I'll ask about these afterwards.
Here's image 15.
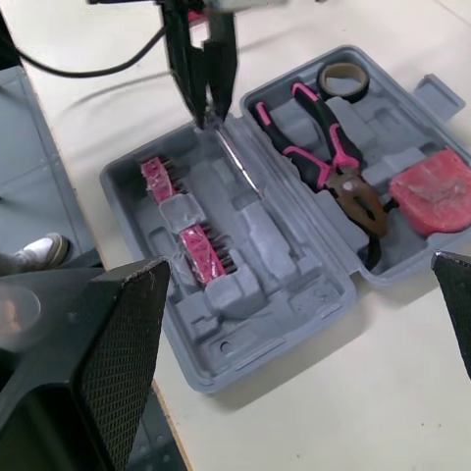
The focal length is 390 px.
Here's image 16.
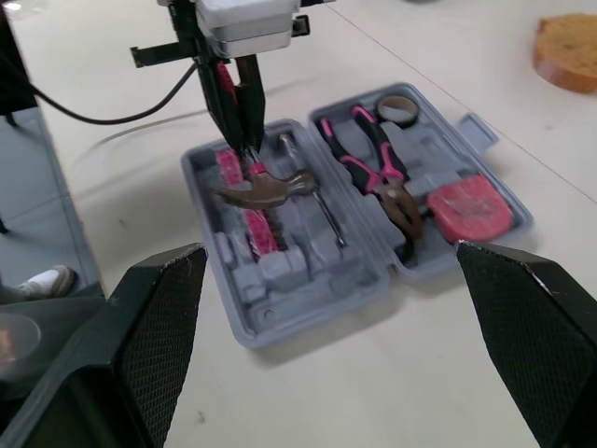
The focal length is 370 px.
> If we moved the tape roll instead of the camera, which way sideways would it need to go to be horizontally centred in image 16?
Left.
